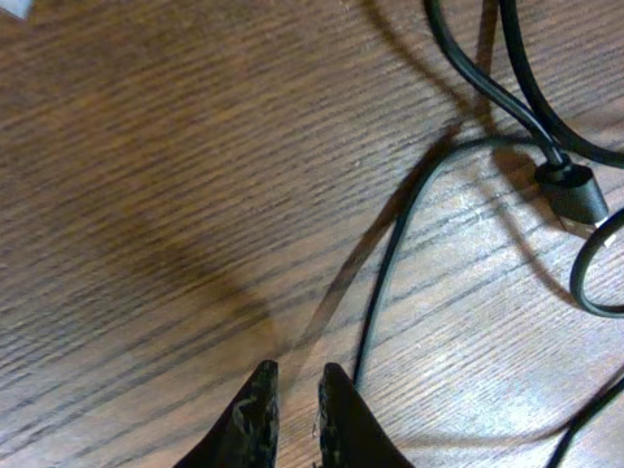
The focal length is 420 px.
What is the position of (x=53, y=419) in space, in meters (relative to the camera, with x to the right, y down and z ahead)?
(-0.056, 0.040, 0.091)

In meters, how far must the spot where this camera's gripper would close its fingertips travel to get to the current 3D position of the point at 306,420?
0.025

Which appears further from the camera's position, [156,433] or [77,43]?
[156,433]

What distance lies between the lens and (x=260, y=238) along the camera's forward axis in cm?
9.7

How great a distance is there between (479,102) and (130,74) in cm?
8.2

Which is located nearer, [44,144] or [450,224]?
[44,144]

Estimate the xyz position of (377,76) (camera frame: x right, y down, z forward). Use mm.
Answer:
(15, -36, 96)

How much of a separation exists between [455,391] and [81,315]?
0.353 feet

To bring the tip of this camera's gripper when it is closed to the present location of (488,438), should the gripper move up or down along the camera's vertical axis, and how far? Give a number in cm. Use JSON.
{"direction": "down", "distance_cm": 3.6}

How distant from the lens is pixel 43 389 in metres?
0.089

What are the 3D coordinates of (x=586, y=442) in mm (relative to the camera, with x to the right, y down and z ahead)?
(107, 81, 163)

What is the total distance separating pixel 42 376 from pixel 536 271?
0.134 m

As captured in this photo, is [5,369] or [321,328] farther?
[321,328]

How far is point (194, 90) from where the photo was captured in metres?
0.084

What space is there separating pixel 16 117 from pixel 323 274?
0.070 meters

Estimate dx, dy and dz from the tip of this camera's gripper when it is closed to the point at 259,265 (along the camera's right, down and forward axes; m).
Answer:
(-0.011, -0.027, 0.003)

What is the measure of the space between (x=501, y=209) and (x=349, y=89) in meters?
0.057

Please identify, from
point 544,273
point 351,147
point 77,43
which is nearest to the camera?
point 77,43

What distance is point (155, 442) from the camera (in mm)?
101

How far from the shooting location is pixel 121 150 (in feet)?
0.270

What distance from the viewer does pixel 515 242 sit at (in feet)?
0.406

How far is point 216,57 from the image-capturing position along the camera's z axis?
0.275 feet

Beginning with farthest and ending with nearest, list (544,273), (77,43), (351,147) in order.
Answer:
(544,273), (351,147), (77,43)

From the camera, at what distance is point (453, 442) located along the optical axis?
0.137m

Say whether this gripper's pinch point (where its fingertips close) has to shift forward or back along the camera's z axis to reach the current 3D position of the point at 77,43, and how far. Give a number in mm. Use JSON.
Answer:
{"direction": "back", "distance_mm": 20}

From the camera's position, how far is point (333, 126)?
9.6 cm

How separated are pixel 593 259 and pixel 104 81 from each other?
148mm
